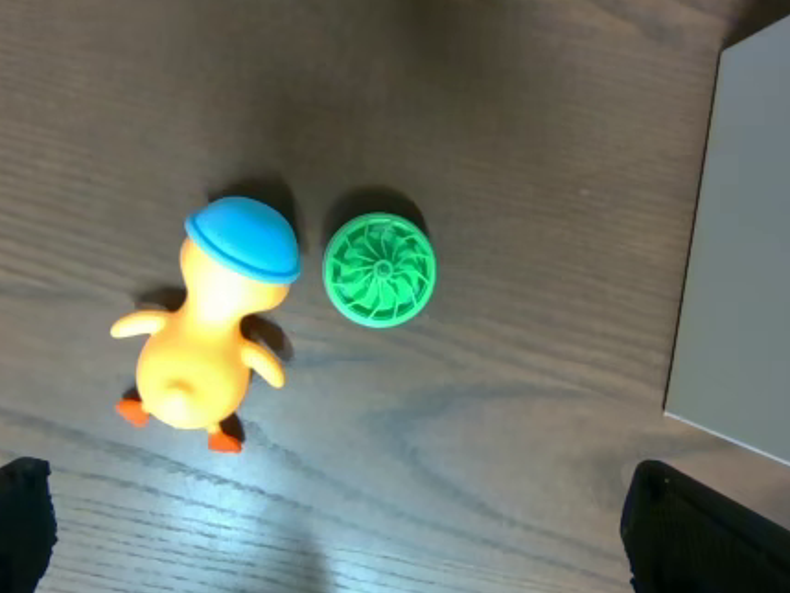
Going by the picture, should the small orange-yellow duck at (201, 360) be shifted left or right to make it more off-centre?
left

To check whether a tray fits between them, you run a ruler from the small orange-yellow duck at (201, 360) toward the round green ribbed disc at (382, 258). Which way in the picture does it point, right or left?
right

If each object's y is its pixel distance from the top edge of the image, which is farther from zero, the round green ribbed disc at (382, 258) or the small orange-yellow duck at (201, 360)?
the small orange-yellow duck

